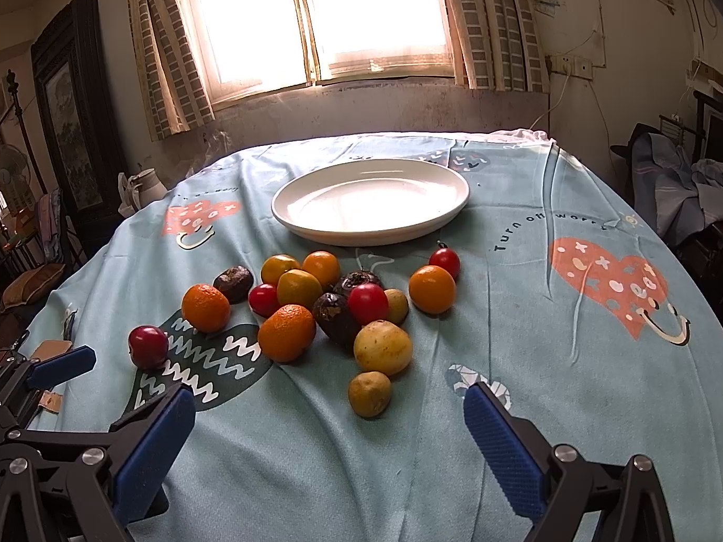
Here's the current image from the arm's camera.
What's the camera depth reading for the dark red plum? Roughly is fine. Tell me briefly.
The camera is separated from the dark red plum by 25 centimetres.
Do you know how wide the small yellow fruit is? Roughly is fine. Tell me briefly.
Measured across, the small yellow fruit comes to 3 centimetres.
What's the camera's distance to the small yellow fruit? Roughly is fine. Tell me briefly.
From the viewpoint of this photo, the small yellow fruit is 18 centimetres away.
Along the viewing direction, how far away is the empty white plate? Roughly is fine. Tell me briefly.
The range from the camera to the empty white plate is 43 centimetres.
